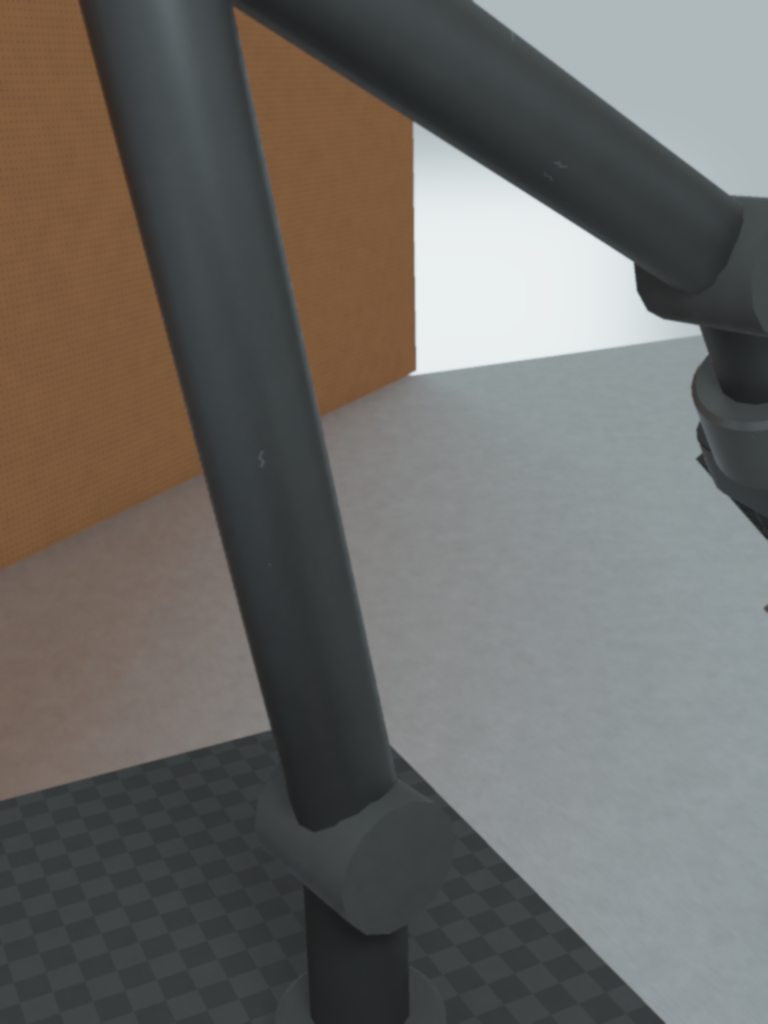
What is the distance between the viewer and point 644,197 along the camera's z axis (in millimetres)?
474

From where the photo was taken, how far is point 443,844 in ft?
1.652

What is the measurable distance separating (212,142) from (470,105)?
10.3 cm

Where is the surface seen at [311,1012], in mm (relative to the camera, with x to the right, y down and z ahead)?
(-32, 224, 539)

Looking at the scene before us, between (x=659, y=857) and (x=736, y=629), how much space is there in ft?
3.022

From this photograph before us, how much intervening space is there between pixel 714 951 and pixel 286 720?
1486mm

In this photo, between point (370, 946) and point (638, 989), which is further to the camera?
point (638, 989)

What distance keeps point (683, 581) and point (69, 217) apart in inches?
74.23

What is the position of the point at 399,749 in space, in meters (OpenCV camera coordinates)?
(0.030, 0.453, 2.290)

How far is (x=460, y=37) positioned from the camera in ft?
1.332

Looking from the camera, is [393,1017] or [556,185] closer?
[556,185]

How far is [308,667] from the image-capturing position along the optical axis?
17.74 inches

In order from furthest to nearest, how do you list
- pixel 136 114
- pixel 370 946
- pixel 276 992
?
pixel 276 992 → pixel 370 946 → pixel 136 114

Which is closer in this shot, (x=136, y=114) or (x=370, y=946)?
(x=136, y=114)

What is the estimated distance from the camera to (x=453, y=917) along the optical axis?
0.657m

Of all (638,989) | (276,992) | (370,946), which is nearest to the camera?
(370,946)

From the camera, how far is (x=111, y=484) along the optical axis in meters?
3.551

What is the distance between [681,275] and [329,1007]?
0.351m

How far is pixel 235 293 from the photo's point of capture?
387 millimetres

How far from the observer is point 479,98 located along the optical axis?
1.377 feet

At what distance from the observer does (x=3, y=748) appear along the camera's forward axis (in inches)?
91.65

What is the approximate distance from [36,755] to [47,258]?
1465mm

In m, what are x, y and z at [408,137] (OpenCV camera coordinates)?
(0.100, -1.532, 4.917)
